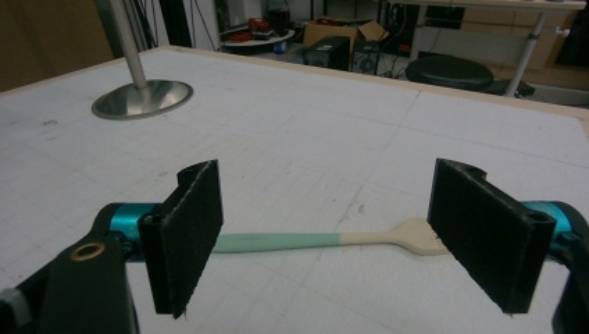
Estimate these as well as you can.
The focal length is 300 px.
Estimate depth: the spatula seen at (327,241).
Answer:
22.7 cm.
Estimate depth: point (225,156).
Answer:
32.9 cm.
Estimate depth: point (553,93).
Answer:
193.9 cm.
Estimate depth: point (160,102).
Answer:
44.0 cm.
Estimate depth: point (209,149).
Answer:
34.3 cm.
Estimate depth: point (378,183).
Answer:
28.4 cm.
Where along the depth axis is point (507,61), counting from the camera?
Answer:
159.3 cm.
